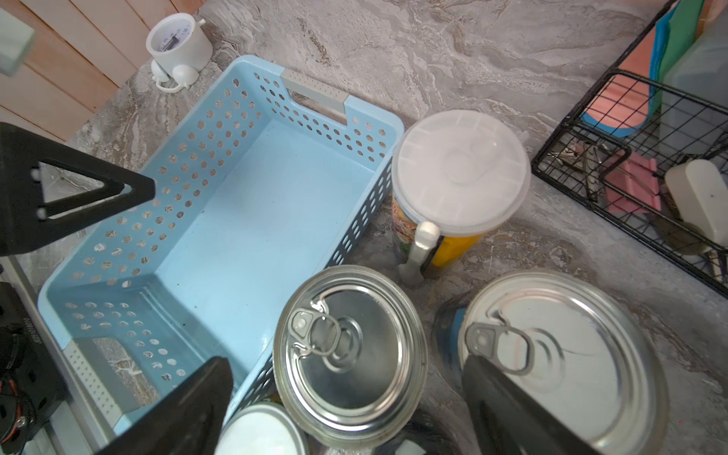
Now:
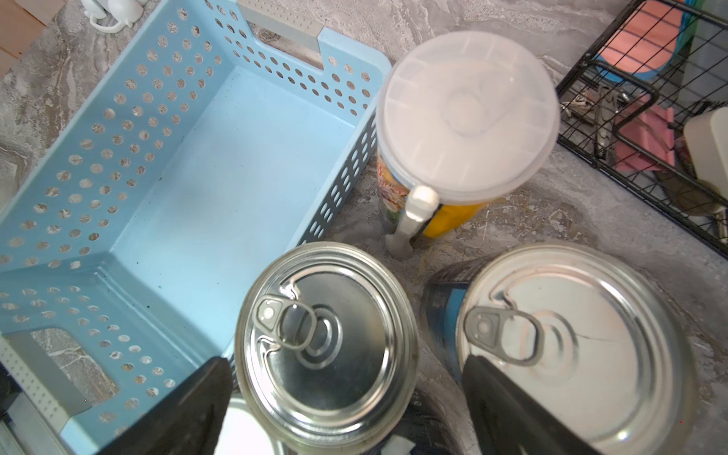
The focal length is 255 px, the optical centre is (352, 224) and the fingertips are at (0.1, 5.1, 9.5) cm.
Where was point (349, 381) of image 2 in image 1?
[367, 384]
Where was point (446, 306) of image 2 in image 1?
[451, 326]
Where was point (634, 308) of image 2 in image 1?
[610, 327]
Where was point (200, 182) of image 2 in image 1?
[238, 215]
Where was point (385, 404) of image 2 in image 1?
[398, 405]
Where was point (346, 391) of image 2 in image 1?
[365, 392]
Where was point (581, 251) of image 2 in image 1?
[563, 278]
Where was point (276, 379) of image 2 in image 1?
[306, 380]
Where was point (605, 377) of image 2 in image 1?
[589, 387]
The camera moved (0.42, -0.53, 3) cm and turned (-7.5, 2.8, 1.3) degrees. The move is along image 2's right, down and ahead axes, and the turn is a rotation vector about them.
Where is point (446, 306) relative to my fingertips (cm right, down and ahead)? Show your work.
In image 1: (451, 326)
Lens distortion: small, but non-square pixels can throw off triangulation
Depth by eye ~ 13.2 cm
Right of the camera ~ 4.9 cm
Down from the camera ~ 3.9 cm
From the fingertips = (right, down, depth) - fingertips = (4.9, 3.9, 13.2) - (0.1, 5.1, 9.5) = (4.8, -1.2, 3.7) cm
Between the fingers? no
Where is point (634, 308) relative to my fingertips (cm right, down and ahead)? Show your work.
In image 1: (610, 327)
Lens distortion: small
Without the rotation = (610, 327) rotated by (7.5, -2.8, -1.3) degrees = (578, 281)
Disparity in x = 578 - 634 = -56 px
Pixels from centre = 578 - 352 = 226 px
Depth = (focal length * move right - pixels from centre * move ahead) / disparity = (255 * 0.42 - 226 * 3) / (-56) = (107.1 - 678) / (-56) = -570.9 / (-56) = 10.2 cm
Right of the camera ~ 11.3 cm
Down from the camera ~ 3.1 cm
From the fingertips = (right, down, depth) - fingertips = (11.3, 3.1, 10.2) - (0.1, 5.1, 9.5) = (11.2, -2.0, 0.7) cm
Between the fingers? no
